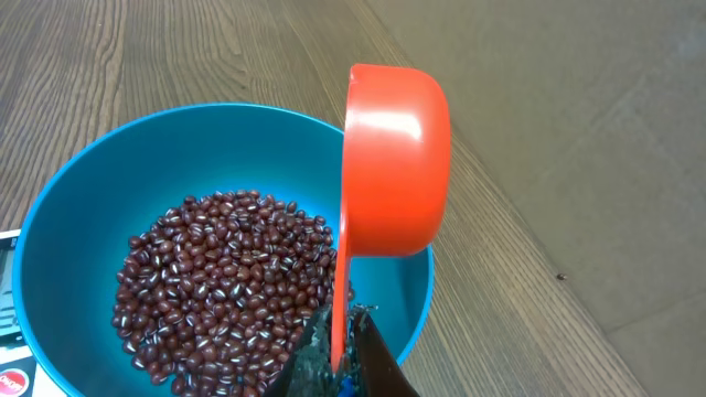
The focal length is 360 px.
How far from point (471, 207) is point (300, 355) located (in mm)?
330

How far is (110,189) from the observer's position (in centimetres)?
17.3

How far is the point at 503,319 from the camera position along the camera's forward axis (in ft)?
0.947

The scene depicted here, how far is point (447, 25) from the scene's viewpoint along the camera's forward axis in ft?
1.548

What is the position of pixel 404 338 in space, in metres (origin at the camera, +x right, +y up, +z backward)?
(0.022, -0.058, -0.146)

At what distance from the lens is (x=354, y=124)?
3.82 inches

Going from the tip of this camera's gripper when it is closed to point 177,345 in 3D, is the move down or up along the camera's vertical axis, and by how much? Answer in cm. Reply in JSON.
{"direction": "down", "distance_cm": 3.5}

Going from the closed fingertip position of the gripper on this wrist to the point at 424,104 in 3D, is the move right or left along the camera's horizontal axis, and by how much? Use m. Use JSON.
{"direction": "right", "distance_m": 0.021}

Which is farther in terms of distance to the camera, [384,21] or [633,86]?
[384,21]

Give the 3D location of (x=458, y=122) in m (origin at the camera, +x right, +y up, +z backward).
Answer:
(0.141, 0.096, -0.468)

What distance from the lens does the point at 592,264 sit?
31.8 centimetres

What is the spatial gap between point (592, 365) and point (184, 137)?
0.343m

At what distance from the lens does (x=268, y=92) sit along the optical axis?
0.398 meters

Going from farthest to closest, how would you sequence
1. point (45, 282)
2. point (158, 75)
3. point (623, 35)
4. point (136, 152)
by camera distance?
1. point (158, 75)
2. point (623, 35)
3. point (136, 152)
4. point (45, 282)

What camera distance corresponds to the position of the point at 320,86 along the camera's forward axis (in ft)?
1.424

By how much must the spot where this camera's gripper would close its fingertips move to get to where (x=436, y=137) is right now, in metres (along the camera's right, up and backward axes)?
(0.024, 0.051, -0.005)

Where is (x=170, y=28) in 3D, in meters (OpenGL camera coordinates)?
(-0.215, 0.201, -0.425)

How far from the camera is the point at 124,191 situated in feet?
0.595

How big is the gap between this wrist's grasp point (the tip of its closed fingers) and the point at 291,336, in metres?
0.100

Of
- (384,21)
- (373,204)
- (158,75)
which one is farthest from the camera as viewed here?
(384,21)

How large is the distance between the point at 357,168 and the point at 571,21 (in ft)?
1.103

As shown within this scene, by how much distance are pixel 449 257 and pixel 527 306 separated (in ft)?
0.252

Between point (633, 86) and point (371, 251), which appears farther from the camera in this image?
point (633, 86)

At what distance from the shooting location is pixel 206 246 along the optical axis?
0.201 metres

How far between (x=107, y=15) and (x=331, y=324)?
48.4 cm

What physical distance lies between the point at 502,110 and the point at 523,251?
0.519 feet

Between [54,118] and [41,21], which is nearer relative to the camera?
[54,118]
